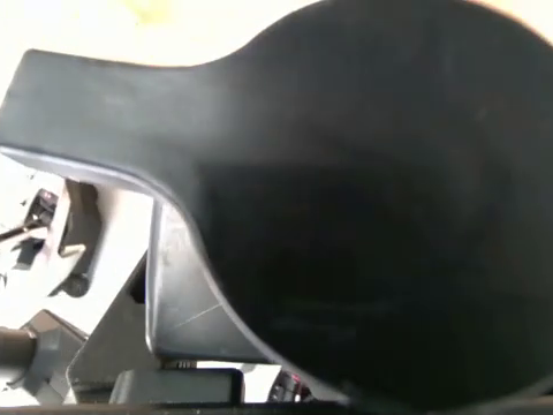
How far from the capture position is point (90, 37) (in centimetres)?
75.6

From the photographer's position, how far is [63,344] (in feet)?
2.073

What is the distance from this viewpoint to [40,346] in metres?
0.640

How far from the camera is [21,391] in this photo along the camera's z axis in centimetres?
60.7

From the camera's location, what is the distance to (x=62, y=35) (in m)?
0.724

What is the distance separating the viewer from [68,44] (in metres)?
0.731

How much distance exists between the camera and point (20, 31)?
685 mm
